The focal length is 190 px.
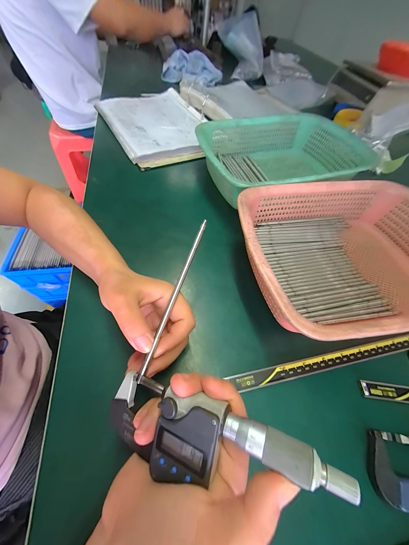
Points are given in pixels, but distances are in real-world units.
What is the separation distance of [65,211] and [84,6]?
80.1 cm

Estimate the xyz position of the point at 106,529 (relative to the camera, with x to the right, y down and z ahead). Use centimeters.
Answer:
(-5.7, 14.9, 11.0)

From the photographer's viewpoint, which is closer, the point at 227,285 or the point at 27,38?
the point at 227,285

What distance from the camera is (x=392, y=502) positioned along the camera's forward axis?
0.158 meters

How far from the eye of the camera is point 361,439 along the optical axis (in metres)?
0.187

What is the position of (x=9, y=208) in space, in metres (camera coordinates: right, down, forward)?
(-0.241, -0.079, 0.235)

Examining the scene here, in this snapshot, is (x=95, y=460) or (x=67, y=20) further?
(x=67, y=20)

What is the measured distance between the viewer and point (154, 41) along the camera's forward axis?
86.2cm

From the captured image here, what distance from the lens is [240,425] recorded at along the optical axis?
0.383 ft

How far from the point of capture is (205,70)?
690mm

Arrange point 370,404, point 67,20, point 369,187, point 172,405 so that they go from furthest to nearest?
point 67,20 > point 369,187 > point 370,404 > point 172,405

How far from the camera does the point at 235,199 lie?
333 mm

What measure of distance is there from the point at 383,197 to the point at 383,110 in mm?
416

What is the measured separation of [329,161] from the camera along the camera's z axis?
41.6 cm

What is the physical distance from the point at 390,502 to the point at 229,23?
1202 millimetres

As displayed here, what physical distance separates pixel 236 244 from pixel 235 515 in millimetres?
279

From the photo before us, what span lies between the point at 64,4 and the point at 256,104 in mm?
635

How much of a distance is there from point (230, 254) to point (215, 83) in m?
0.701

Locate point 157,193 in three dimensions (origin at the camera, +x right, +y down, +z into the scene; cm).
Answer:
(-14.0, -23.5, 56.9)

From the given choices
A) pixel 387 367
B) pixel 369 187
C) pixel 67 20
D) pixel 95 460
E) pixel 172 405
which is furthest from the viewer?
pixel 67 20

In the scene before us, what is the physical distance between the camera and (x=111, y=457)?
0.169 metres

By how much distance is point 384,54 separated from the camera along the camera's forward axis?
559 mm

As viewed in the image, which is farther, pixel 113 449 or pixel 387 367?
pixel 387 367
